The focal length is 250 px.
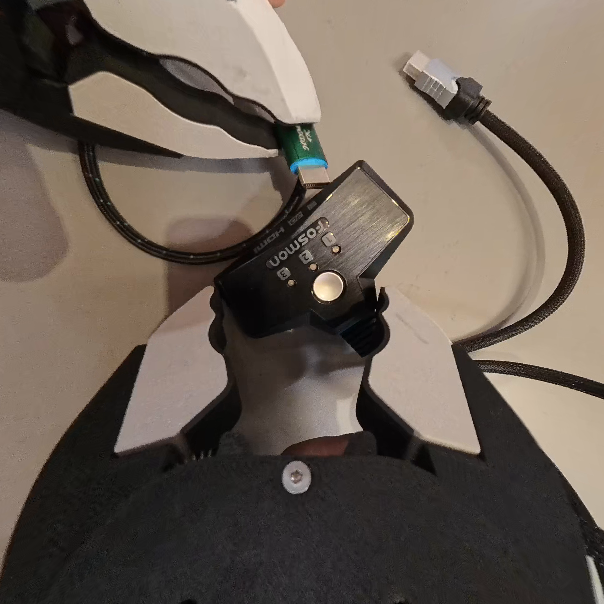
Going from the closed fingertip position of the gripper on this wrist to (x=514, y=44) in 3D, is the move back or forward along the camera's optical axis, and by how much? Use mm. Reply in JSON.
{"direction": "forward", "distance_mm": 33}

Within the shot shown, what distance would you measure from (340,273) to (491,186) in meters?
0.141

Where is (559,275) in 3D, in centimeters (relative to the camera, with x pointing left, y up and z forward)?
(-18.5, 1.9, 18.1)

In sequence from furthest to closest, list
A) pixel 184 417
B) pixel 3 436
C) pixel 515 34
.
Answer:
pixel 515 34 > pixel 3 436 > pixel 184 417

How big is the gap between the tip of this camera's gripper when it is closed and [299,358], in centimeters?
4.3

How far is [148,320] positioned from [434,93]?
0.723 feet

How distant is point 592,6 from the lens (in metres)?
0.188

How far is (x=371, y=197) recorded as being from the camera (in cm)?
11.1

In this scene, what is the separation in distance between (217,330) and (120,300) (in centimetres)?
7.4

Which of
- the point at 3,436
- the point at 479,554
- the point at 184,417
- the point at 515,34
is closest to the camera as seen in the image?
the point at 479,554

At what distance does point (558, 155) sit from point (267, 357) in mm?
249

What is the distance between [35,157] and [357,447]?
0.199 metres

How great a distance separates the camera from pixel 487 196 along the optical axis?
0.173m

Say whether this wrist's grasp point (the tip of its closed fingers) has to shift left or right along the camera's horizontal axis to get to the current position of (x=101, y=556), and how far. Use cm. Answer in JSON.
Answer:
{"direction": "left", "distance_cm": 3.1}

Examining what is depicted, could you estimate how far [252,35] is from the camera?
7.8 centimetres

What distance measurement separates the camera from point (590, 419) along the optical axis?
0.184 m

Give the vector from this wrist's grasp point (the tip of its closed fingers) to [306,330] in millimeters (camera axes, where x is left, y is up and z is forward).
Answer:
(-4, -26, 9)

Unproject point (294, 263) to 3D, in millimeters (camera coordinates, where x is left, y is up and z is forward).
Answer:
(4, 18, 118)

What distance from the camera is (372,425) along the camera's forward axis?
0.072 metres

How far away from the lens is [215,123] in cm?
10.7

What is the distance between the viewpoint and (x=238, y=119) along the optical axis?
113 millimetres

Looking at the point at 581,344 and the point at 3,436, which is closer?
the point at 3,436

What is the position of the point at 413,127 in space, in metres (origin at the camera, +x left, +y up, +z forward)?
(-0.073, 0.113, 0.165)

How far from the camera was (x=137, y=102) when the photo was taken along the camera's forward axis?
9.5 centimetres

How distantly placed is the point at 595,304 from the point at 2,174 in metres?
0.377

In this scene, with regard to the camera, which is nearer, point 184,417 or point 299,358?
point 184,417

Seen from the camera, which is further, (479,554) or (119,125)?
(119,125)
